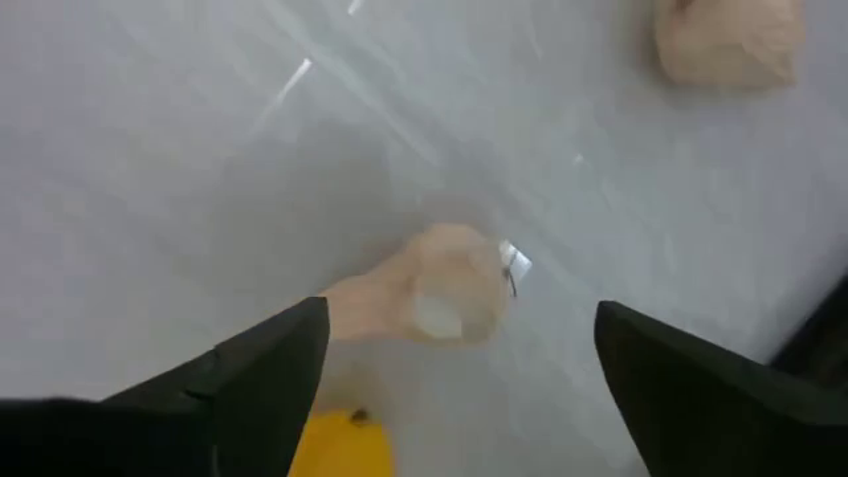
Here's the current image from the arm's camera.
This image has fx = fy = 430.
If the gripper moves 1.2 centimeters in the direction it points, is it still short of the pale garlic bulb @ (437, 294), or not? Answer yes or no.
yes
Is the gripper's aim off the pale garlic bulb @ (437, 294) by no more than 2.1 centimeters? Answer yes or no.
yes
